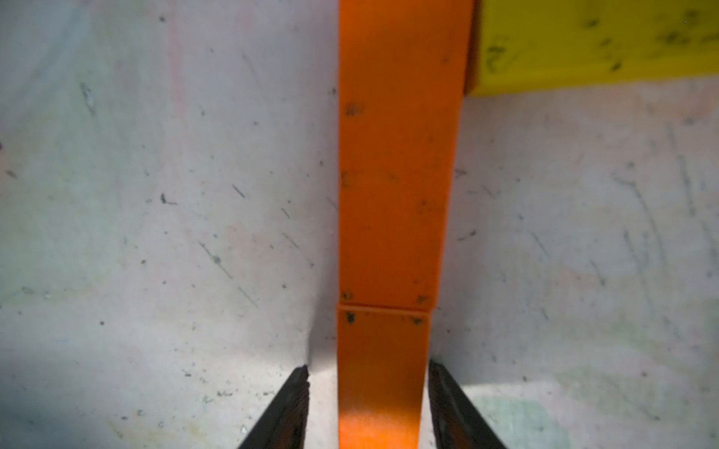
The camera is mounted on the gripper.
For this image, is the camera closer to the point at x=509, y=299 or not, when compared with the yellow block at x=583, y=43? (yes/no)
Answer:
No.
